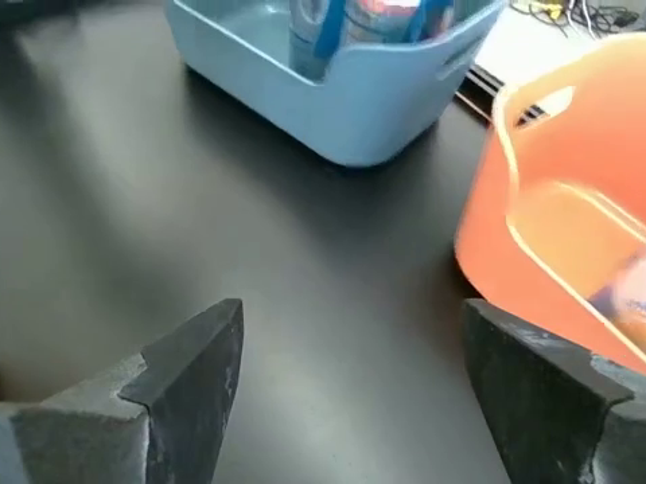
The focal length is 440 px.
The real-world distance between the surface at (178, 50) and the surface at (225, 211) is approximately 18 cm.
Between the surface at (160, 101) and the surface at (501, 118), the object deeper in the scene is the surface at (160, 101).
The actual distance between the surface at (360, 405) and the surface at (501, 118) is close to 17 cm.
